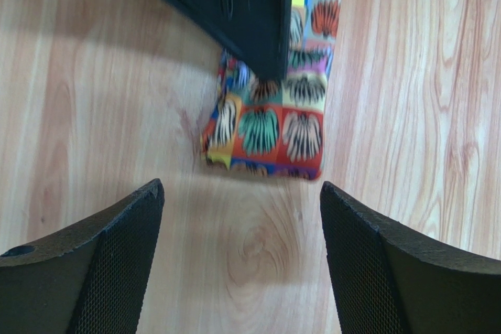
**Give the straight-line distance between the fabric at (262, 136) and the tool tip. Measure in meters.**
0.027 m

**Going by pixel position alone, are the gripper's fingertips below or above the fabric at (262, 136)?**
below

